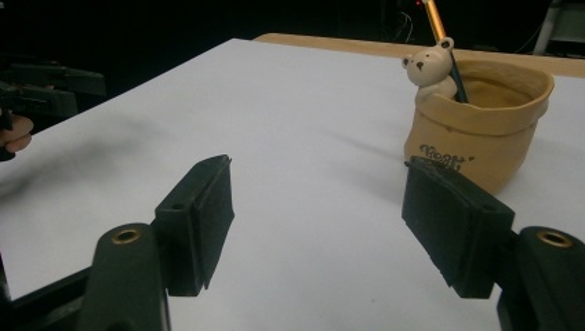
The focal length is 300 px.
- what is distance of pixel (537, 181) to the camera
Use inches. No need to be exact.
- The camera is 9 inches from pixel (537, 181).
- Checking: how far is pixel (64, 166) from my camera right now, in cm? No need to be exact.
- Around 38 centimeters.
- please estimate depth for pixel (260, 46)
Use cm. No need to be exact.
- Close to 59 centimeters.
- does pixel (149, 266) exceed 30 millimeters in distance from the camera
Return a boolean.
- True
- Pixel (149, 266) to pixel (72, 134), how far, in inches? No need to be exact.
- roughly 19 inches
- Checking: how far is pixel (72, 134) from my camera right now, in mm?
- Roughly 441 millimeters.
